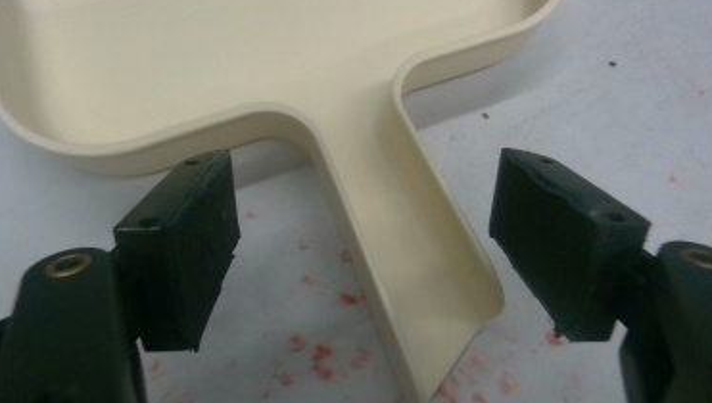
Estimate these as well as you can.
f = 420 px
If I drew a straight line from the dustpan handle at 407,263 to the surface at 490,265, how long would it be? 2.3 cm
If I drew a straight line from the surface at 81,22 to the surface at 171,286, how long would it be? 12.9 cm
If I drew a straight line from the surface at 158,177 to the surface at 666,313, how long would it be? 12.0 cm
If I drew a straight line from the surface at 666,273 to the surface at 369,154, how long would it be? 8.4 cm
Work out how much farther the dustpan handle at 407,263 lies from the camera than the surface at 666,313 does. 5.9 cm
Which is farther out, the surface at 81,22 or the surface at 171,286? The surface at 81,22
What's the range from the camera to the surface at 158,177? 11.8 cm
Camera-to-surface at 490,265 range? 11.7 cm
